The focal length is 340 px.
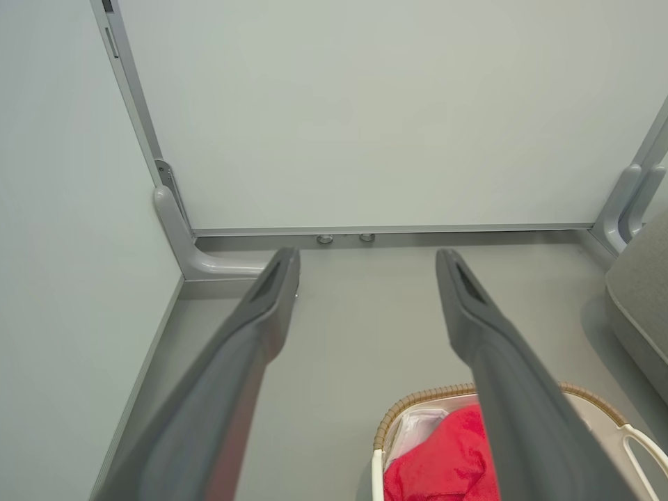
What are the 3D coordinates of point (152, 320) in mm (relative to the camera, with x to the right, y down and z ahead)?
(-263, 101, 510)

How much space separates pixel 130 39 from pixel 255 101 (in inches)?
7.51

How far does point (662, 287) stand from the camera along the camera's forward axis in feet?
1.457

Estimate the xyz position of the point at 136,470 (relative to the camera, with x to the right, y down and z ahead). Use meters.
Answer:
(-0.030, 0.034, 0.054)

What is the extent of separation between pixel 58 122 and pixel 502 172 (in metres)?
0.692

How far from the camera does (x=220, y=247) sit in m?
0.783

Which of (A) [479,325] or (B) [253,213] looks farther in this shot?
(B) [253,213]

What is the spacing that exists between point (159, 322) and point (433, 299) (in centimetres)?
49.1

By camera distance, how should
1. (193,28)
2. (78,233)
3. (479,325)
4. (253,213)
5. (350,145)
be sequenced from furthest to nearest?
(253,213), (350,145), (193,28), (78,233), (479,325)

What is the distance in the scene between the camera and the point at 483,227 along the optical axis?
752 millimetres

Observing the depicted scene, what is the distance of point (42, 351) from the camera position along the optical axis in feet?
1.008

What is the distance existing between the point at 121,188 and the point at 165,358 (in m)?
0.302

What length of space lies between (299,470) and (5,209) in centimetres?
43.4

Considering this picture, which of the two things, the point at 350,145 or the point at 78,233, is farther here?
the point at 350,145

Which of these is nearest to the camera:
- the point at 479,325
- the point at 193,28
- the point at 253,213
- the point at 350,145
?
the point at 479,325

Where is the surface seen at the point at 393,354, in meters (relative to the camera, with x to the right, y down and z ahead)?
(0.105, 0.181, 0.591)

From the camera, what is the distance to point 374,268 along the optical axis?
750mm

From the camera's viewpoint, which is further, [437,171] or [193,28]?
[437,171]

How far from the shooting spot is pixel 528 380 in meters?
0.062

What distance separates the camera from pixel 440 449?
351mm

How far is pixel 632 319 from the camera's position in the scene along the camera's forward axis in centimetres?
49.6

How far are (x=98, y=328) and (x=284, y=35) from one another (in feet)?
1.501

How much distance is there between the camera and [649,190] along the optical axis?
2.267 feet
